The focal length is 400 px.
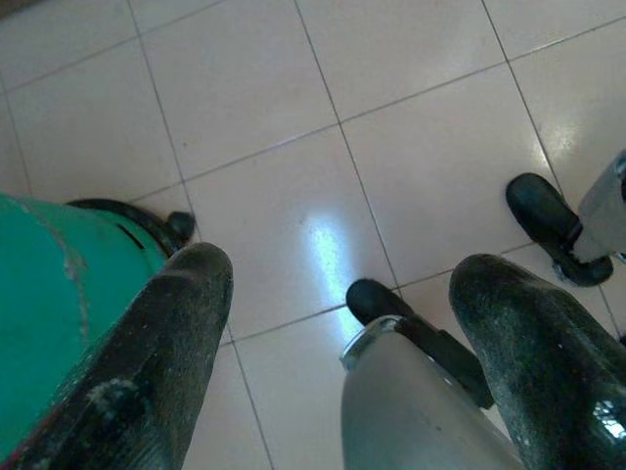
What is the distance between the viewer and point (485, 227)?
0.639 metres

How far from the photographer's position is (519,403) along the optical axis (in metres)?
0.075

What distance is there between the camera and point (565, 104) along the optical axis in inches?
24.91

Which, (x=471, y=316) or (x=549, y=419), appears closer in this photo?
(x=549, y=419)

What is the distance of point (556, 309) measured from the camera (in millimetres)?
68

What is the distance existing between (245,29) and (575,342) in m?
0.765

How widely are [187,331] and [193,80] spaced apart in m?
0.736

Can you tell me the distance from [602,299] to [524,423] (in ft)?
2.256

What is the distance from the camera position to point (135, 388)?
0.058 meters

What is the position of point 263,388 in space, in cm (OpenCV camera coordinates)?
(-8.8, 26.7, 67.7)

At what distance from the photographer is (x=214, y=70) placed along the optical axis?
710 mm

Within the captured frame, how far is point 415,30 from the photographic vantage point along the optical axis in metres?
0.664

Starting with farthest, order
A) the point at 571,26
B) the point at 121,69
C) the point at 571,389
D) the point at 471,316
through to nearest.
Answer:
the point at 121,69 → the point at 571,26 → the point at 471,316 → the point at 571,389

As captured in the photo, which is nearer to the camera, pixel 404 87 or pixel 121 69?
pixel 404 87

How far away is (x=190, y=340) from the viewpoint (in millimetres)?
72

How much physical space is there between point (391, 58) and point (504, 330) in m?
0.675

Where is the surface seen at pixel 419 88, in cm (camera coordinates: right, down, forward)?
(17.4, -24.1, 65.9)
